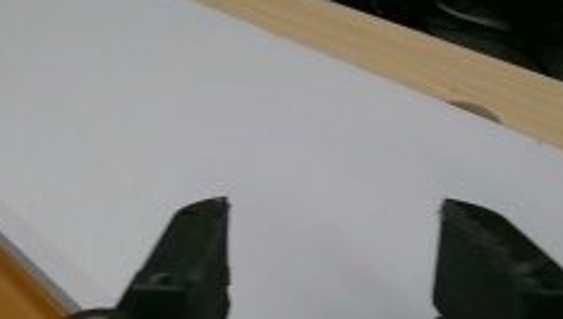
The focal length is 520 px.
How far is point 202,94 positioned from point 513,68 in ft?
0.75

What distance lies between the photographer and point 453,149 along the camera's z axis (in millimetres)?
297

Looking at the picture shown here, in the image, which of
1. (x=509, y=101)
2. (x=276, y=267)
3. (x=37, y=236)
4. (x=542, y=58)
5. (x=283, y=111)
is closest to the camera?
(x=276, y=267)

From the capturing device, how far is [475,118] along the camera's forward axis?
316 mm

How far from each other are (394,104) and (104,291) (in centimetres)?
20.2

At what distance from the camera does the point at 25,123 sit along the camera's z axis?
1.106 ft

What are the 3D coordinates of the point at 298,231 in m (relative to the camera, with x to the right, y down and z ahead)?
(0.009, 0.037, 0.262)

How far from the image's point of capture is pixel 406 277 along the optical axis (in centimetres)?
23.9

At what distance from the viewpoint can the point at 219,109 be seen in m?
0.34

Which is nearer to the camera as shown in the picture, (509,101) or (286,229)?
(286,229)

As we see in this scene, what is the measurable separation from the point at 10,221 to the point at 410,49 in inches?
11.99

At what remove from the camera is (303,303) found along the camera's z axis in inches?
9.10

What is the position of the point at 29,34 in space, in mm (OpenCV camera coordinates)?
(-198, -98, 418)

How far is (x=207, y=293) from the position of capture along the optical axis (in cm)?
7.6

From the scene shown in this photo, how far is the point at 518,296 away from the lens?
0.07 metres

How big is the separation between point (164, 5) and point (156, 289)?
0.40 meters

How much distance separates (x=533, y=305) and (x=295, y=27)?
1.287ft

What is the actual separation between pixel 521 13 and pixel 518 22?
1.14 inches

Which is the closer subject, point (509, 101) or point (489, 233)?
point (489, 233)

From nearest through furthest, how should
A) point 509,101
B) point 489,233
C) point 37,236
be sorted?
point 489,233 < point 37,236 < point 509,101

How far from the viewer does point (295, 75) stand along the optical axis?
0.36 m

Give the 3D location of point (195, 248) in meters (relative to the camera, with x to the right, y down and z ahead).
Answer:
(-0.013, 0.014, 0.079)

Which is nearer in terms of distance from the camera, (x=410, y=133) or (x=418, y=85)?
(x=410, y=133)
